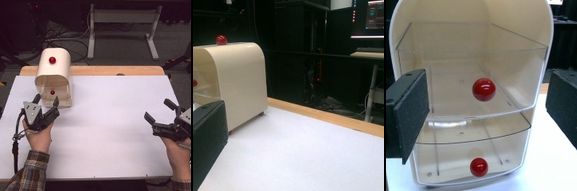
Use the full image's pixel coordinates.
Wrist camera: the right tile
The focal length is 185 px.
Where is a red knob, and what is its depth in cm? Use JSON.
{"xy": [485, 89], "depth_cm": 13.1}
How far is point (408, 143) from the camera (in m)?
0.083
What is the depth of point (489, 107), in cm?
16.9
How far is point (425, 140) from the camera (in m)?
0.169
